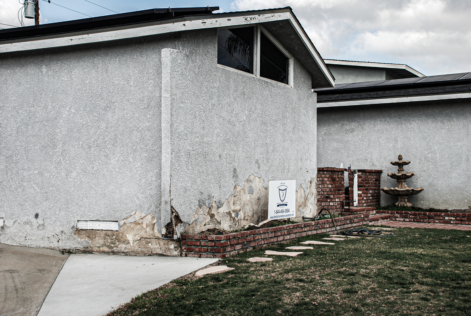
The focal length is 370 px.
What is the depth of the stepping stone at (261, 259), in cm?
553.1
